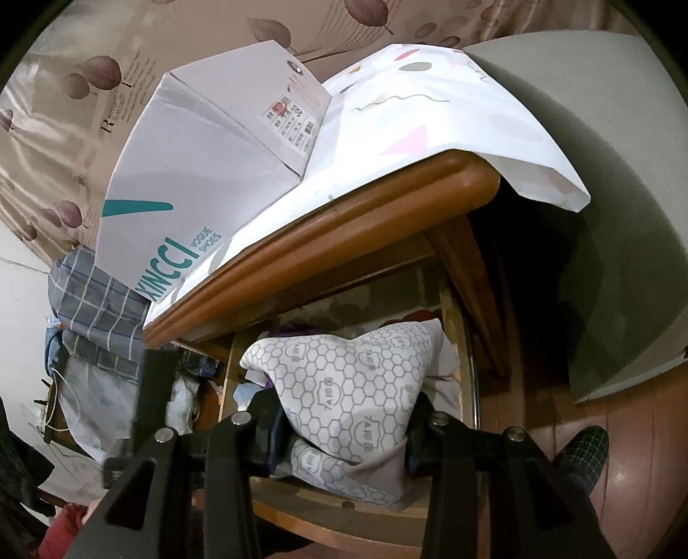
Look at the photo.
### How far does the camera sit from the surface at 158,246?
Approx. 20.2 cm

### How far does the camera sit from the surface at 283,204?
Approx. 15.0 cm

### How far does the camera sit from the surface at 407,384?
Approx. 8.8 cm

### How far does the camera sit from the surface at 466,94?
Approx. 11.3 cm

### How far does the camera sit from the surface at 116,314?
Approx. 84.9 cm

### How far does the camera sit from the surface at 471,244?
Approx. 15.4 cm

